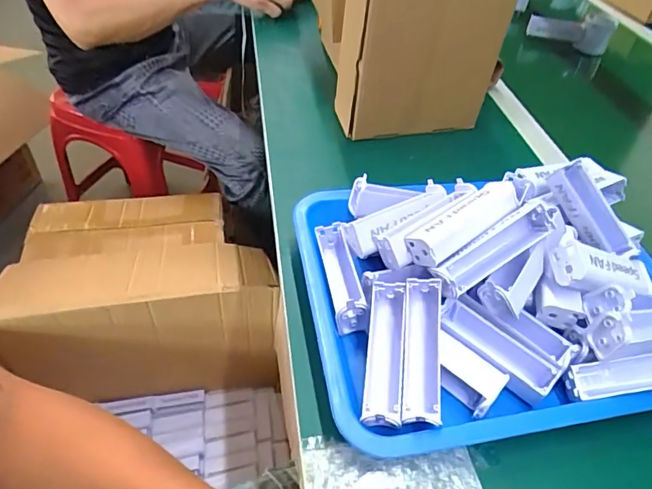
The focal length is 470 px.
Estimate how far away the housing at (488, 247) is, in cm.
38.1
